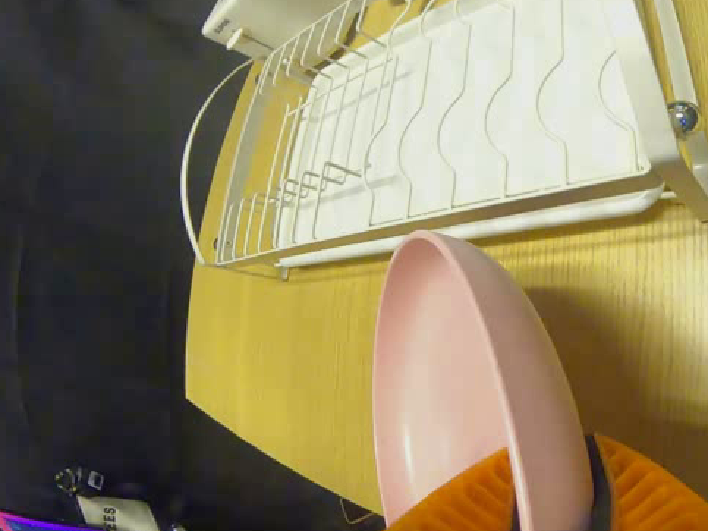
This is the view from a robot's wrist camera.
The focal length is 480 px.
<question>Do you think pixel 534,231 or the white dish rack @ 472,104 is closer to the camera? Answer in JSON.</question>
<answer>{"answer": "pixel 534,231"}</answer>
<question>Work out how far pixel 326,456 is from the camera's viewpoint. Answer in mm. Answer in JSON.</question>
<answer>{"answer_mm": 400}</answer>
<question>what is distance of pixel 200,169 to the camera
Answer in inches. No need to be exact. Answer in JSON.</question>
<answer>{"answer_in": 39}</answer>
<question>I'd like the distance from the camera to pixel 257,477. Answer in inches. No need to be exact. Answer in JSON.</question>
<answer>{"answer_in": 37}</answer>
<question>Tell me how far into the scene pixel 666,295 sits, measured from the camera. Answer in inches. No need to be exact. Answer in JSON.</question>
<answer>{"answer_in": 8}</answer>
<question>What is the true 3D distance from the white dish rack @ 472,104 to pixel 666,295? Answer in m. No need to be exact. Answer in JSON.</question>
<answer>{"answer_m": 0.22}</answer>
